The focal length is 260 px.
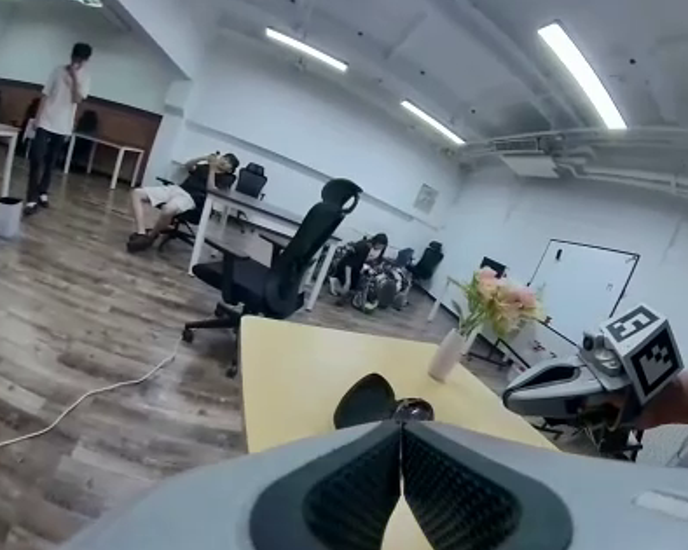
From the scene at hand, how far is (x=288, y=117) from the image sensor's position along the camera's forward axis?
15.179ft

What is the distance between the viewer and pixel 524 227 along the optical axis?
12.259 ft

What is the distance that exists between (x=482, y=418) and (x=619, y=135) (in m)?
3.913

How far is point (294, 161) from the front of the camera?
4899mm

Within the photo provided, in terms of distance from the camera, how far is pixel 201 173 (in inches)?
109.55

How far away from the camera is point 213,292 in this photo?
7.250ft

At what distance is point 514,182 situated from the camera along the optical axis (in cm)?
426.3

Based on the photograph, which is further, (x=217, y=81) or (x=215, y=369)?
(x=217, y=81)

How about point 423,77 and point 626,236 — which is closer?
point 626,236

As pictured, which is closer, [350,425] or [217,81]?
[350,425]

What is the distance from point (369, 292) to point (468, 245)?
2.761m

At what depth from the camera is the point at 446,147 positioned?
522.7 centimetres

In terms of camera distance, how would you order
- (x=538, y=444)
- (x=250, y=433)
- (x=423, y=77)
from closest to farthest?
(x=250, y=433)
(x=538, y=444)
(x=423, y=77)

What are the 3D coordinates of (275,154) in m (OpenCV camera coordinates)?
(-1.341, -2.255, 4.822)

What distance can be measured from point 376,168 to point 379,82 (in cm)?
163.9

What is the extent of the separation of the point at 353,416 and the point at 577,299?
2.603 meters

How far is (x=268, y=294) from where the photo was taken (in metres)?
1.348

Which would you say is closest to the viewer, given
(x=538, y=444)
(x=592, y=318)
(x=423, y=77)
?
(x=538, y=444)

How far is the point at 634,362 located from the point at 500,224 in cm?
498.5

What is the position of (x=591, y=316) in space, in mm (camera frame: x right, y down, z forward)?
(2074, 338, 1610)

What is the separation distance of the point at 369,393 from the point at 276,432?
162 millimetres

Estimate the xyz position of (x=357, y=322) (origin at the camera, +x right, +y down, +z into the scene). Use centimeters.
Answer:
(13.4, 51.0, 282.6)

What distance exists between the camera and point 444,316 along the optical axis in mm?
4364
